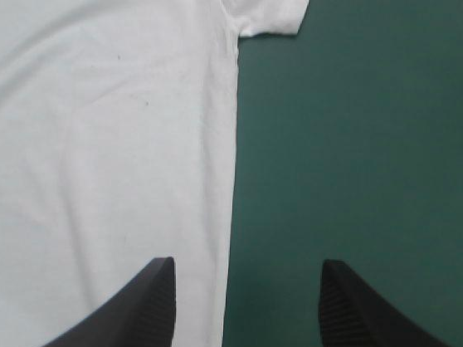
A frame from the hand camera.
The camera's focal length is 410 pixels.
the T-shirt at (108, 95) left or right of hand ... left
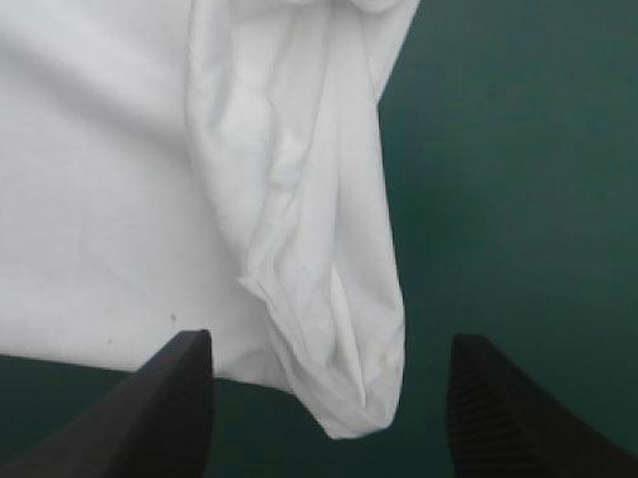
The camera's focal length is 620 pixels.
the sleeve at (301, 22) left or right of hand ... left
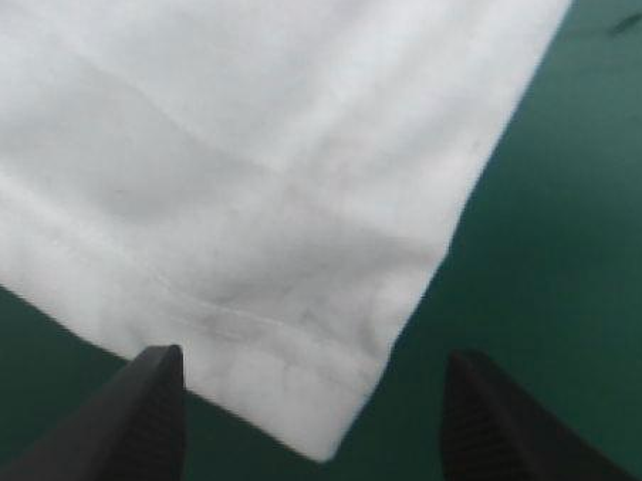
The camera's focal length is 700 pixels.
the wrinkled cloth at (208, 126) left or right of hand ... left
